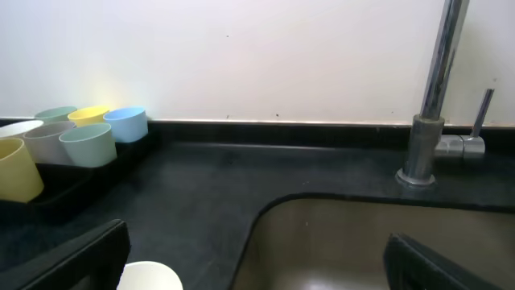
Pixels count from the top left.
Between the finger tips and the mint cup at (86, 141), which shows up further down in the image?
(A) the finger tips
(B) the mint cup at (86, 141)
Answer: (A)
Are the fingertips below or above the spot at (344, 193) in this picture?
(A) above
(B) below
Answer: (B)
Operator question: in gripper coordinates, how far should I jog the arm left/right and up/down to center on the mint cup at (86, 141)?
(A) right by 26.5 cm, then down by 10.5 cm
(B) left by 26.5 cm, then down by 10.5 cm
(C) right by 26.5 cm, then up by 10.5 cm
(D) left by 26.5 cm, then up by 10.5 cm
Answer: (B)
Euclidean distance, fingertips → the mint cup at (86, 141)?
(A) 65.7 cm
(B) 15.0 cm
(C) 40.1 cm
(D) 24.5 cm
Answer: (C)
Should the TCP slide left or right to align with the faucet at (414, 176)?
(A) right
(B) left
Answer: (A)
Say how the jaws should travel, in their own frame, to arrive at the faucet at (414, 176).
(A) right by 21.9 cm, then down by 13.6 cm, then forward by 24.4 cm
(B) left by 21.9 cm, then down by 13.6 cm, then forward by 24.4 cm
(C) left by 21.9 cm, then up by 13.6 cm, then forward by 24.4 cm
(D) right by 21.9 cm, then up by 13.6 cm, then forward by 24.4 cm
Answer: (A)
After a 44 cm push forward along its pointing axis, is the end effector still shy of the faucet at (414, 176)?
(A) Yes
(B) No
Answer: (B)
